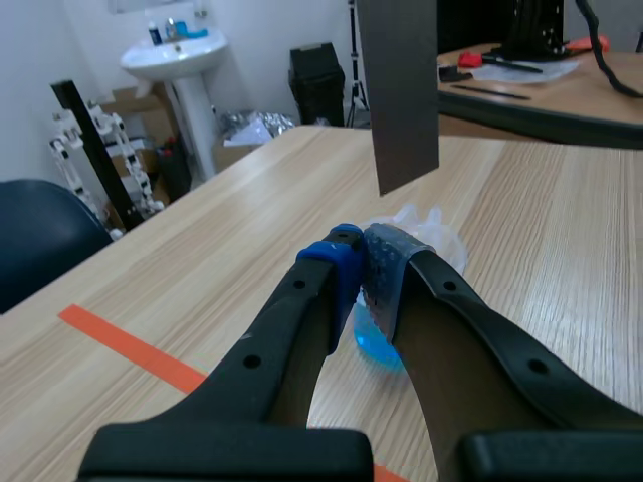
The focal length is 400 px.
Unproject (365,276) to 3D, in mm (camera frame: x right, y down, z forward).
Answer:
(13, 10, 132)

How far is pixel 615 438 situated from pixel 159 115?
2.619 m

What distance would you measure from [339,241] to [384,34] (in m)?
0.110

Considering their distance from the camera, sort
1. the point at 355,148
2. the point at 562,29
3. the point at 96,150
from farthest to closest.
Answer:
the point at 96,150 > the point at 562,29 > the point at 355,148

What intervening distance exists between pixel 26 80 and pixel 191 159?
90.0 cm

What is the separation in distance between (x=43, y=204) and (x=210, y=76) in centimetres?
223.6

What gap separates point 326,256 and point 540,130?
72.3 cm

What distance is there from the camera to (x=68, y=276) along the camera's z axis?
1.515 feet

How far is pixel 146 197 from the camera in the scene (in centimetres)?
197.2

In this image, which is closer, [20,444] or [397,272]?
[397,272]

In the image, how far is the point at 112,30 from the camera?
7.200 feet

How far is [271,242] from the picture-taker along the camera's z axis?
46.8cm

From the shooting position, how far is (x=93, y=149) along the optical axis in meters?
1.692

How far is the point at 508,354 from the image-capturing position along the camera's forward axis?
0.068m

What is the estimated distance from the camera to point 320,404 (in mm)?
286

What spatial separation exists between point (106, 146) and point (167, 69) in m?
0.599

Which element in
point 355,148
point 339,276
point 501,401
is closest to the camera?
point 501,401

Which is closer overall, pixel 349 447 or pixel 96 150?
pixel 349 447

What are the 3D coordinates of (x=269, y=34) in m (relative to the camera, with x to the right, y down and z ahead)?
(-0.340, -1.317, 2.416)

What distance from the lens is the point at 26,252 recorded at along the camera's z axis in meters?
0.535

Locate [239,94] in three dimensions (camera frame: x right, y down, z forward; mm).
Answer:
(-560, -1006, 2582)

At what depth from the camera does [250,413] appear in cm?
5.9
